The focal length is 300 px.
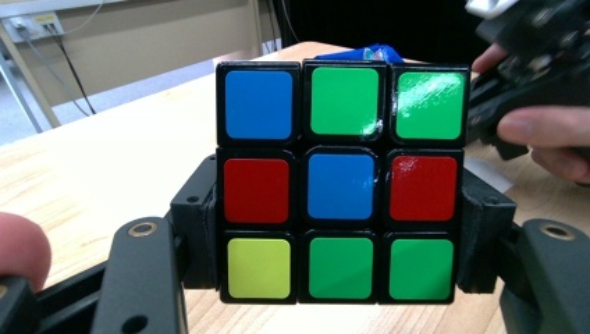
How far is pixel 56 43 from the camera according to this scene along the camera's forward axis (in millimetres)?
1187

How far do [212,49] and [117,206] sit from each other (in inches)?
63.87

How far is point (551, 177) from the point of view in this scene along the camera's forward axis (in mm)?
255

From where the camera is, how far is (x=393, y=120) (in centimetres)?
7.3

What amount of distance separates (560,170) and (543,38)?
0.096 meters

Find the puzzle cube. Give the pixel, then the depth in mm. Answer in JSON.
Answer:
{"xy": [341, 181], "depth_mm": 74}

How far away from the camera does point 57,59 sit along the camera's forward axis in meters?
1.210

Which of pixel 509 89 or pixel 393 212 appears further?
pixel 509 89

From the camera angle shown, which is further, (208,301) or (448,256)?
(208,301)

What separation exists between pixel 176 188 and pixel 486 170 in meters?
0.278

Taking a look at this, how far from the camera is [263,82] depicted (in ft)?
0.235

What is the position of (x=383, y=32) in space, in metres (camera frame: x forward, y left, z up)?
(1.202, -0.354, 0.537)

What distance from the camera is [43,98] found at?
1236mm

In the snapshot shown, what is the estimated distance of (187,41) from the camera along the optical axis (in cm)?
157.1

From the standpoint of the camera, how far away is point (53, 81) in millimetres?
1233

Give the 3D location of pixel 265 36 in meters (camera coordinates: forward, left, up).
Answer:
(1.908, 0.187, 0.825)

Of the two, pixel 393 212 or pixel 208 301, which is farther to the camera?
pixel 208 301
